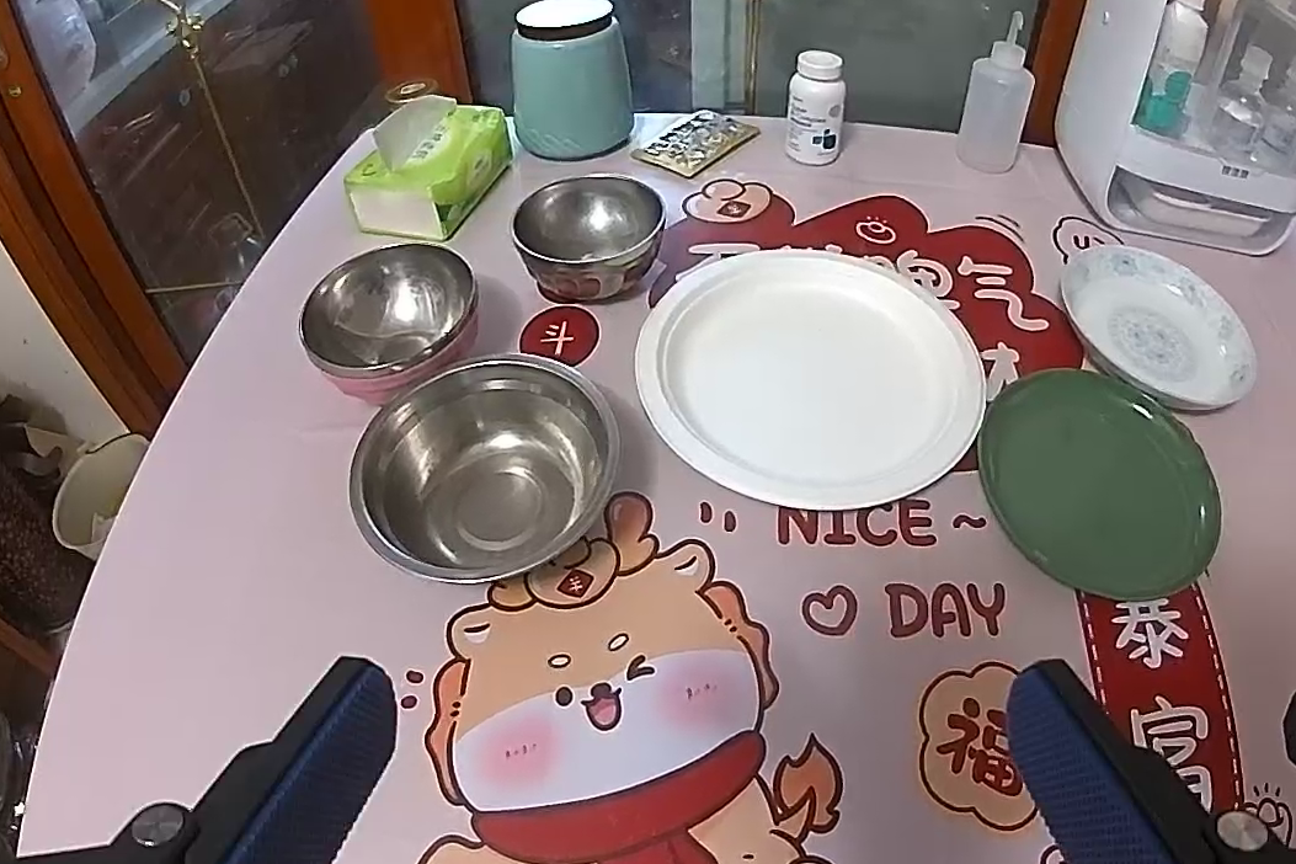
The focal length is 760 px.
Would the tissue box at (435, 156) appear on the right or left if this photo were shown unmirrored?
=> left
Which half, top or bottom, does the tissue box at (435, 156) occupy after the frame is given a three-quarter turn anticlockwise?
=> top
